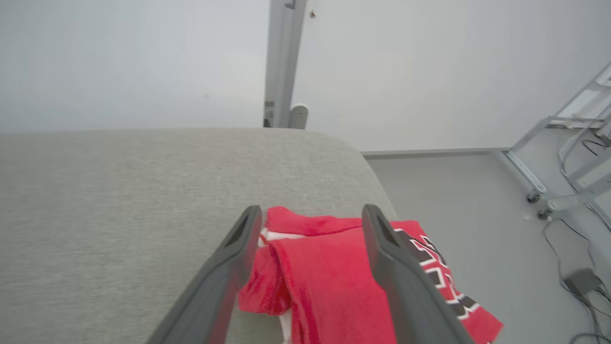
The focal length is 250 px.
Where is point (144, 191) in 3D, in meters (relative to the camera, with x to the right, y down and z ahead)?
(-0.168, 0.021, 0.258)

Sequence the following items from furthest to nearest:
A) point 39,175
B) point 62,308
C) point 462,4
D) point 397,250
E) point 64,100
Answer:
point 462,4 > point 64,100 > point 39,175 > point 62,308 > point 397,250

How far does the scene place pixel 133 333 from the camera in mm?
178

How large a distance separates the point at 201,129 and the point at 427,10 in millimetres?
534

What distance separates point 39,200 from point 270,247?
0.227 m

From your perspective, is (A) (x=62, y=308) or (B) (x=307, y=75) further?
(B) (x=307, y=75)

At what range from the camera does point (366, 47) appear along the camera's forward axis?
21.28 inches

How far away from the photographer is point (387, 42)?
0.550 metres

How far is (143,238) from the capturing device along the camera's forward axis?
0.224 m

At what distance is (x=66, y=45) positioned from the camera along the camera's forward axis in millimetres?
316

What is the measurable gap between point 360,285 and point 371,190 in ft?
0.555

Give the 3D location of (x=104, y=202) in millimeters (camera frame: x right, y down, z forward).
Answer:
(-197, 30, 239)

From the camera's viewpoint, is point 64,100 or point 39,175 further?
point 64,100

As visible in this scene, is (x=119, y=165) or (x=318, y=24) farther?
(x=318, y=24)

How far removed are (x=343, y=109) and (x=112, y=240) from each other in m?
0.560

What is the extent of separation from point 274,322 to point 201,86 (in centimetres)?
37.7

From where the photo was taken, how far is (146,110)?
42.1 centimetres

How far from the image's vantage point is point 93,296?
0.186 metres

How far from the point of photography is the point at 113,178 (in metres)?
0.261

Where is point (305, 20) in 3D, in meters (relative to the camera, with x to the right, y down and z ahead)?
(0.000, -0.283, 0.457)

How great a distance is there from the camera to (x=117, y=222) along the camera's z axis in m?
0.229

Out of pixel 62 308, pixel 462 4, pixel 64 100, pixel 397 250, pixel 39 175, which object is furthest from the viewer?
pixel 462 4

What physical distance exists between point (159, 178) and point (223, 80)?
22.7 centimetres
